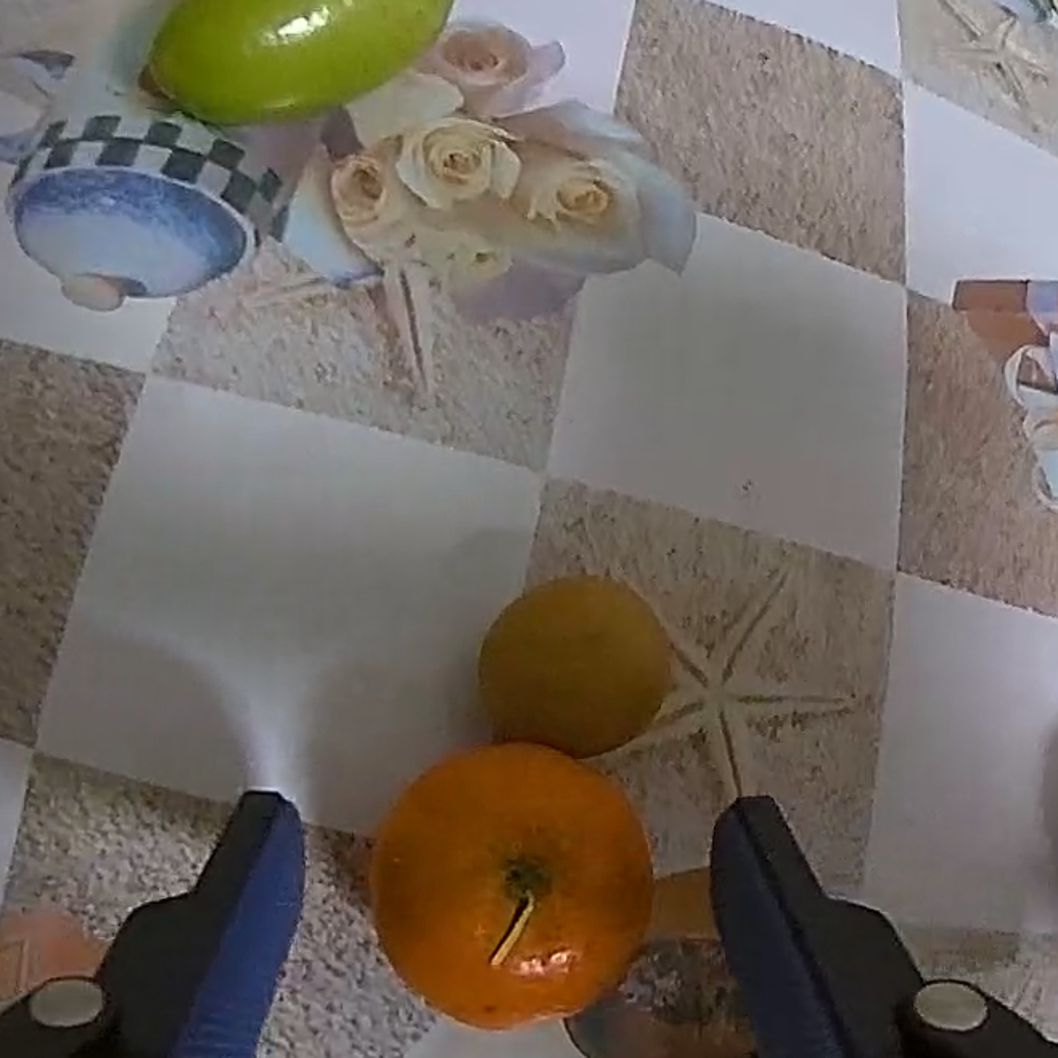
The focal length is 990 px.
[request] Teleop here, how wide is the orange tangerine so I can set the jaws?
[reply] 36 mm
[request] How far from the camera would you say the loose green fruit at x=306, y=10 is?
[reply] 141 mm
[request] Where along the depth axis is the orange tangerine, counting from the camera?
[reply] 112 mm
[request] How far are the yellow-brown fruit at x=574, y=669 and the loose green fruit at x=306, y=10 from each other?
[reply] 112 mm
